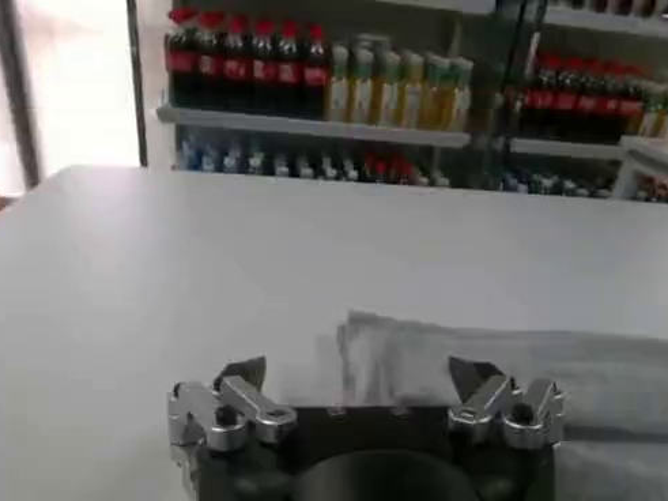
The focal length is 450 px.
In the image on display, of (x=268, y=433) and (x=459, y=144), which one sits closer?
(x=268, y=433)

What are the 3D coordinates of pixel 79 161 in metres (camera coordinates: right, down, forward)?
(-1.037, -0.363, 1.810)

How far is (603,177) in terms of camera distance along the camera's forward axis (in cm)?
158.6

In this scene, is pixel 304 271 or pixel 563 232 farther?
pixel 563 232

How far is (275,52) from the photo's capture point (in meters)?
1.181

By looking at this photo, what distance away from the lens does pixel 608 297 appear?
14.67 inches

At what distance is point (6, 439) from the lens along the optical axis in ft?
0.652

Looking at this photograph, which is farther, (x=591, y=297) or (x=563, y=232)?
(x=563, y=232)

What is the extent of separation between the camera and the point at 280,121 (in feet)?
3.988

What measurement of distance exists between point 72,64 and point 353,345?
6.081 ft

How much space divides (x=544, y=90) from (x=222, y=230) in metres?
1.247

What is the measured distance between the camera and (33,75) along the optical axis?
1.659 m

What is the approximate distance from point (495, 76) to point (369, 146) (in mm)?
437

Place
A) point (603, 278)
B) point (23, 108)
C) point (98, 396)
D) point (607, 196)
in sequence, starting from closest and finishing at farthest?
1. point (98, 396)
2. point (603, 278)
3. point (607, 196)
4. point (23, 108)

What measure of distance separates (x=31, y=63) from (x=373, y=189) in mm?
1714

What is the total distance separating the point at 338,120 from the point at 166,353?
1.102 meters

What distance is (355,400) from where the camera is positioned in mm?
238

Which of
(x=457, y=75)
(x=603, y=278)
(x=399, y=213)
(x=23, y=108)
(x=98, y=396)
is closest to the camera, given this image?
(x=98, y=396)

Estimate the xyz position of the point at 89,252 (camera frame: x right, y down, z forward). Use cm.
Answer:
(-19.2, 0.2, 34.9)

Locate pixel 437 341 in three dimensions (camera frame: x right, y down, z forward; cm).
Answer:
(6.7, 5.8, 29.0)

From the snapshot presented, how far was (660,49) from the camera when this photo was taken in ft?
5.390

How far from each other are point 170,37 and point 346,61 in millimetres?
462

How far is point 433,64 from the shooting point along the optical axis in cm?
125.7
